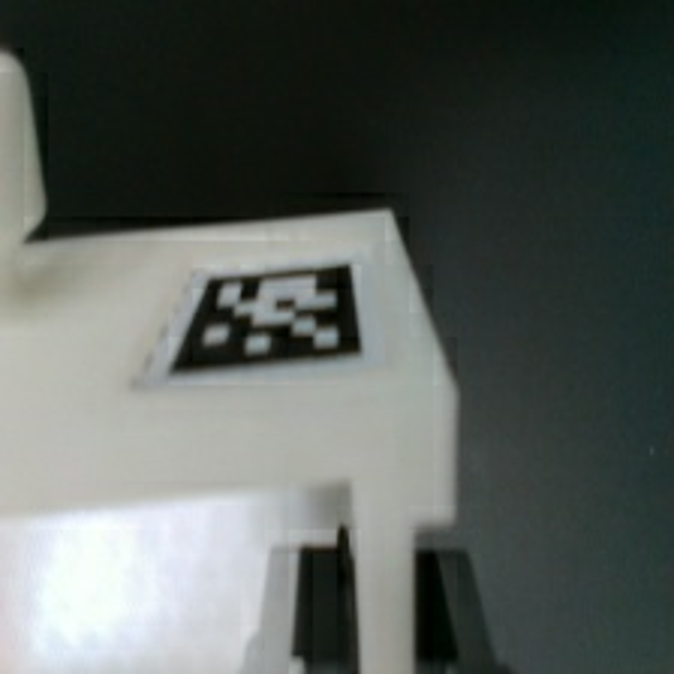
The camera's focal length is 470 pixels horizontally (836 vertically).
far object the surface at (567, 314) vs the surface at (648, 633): surface at (648, 633)
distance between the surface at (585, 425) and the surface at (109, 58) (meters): 0.119
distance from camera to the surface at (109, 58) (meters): 0.097
